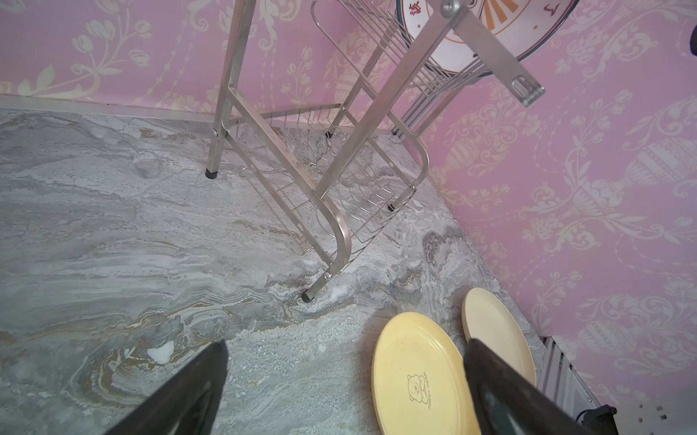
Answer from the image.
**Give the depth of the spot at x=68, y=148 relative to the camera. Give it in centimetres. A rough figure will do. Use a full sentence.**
The spot at x=68, y=148 appears at a camera distance of 29 centimeters.

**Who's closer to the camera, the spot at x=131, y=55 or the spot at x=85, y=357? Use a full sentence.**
Looking at the spot at x=131, y=55 and the spot at x=85, y=357, the camera sits closer to the spot at x=85, y=357.

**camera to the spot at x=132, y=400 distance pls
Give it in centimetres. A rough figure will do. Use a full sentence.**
In camera coordinates, the spot at x=132, y=400 has a depth of 22 centimeters.

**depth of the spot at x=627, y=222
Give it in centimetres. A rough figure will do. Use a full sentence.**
Along the camera's viewing axis, the spot at x=627, y=222 is 54 centimeters out.

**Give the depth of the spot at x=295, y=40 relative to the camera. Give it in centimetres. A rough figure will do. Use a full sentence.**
In this image, the depth of the spot at x=295, y=40 is roughly 43 centimeters.

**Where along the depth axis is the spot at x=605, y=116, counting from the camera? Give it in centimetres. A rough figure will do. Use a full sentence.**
Looking through the camera, the spot at x=605, y=116 is about 54 centimeters away.

